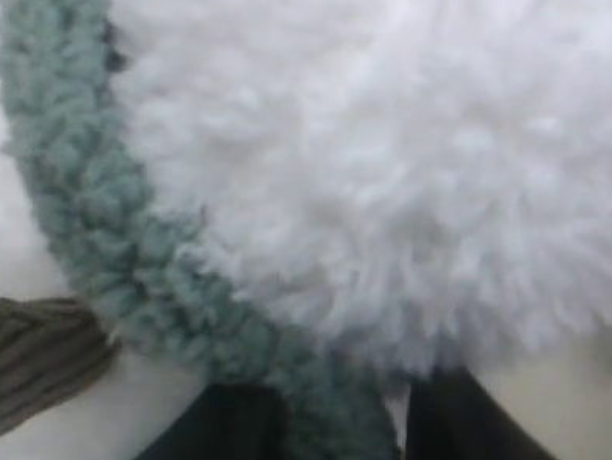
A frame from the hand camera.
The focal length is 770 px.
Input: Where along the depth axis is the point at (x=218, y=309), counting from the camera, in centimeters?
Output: Estimated at 9.5 centimeters.
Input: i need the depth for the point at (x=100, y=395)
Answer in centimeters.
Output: 23.8 centimeters, roughly.
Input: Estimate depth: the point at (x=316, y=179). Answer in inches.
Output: Approximately 3.5 inches.
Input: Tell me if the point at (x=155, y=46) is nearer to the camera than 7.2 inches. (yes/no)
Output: yes
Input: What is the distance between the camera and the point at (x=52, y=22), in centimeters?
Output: I'd say 9.3 centimeters.
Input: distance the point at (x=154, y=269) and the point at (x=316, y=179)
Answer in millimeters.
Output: Best guess: 23 millimeters.
